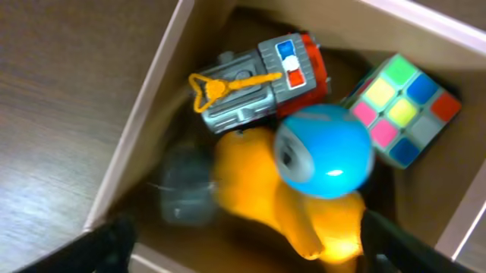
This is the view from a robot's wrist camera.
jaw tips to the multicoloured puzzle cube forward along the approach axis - 8.7 cm
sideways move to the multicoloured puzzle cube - 11.0 cm right
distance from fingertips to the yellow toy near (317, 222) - 8.7 cm
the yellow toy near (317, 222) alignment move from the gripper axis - 5.0 cm right and 4.8 cm down
